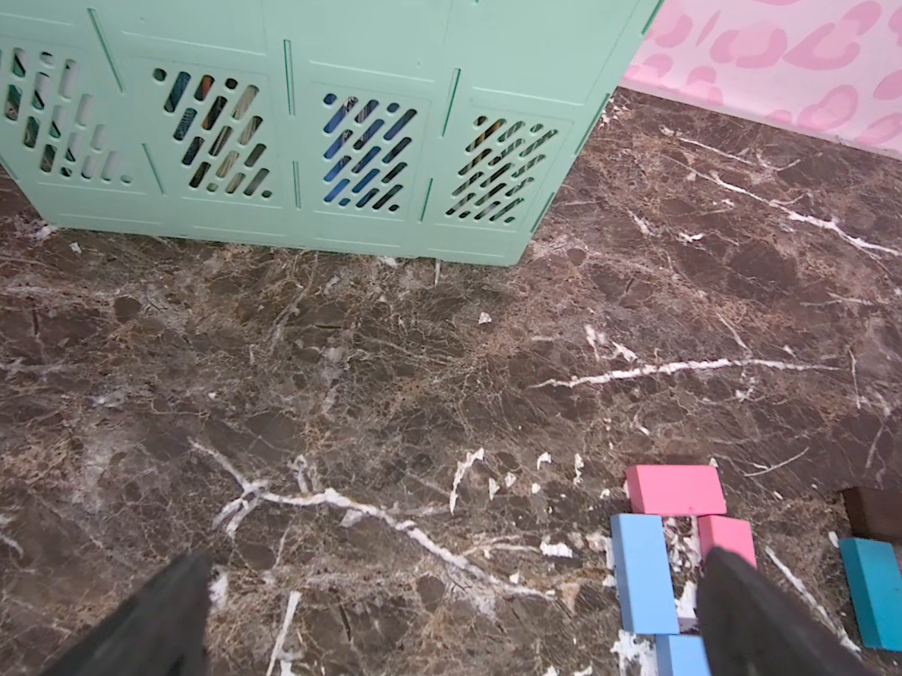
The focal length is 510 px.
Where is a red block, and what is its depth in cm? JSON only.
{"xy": [667, 488], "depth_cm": 33.2}
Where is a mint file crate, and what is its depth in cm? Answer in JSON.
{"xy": [263, 39], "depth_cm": 23.3}
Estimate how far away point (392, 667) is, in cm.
27.0
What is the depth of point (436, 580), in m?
0.29
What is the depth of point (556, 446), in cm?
34.4
